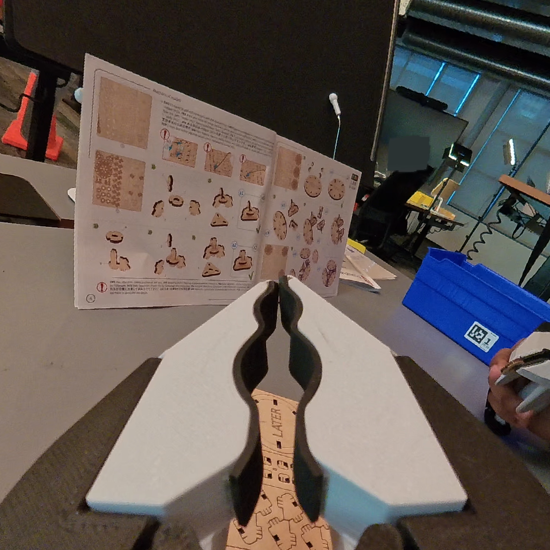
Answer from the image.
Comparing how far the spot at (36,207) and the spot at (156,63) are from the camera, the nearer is the spot at (156,63).
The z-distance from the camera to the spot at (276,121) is 0.435 m.
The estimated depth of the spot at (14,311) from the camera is 0.264 m.
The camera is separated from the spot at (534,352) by 0.302 m.
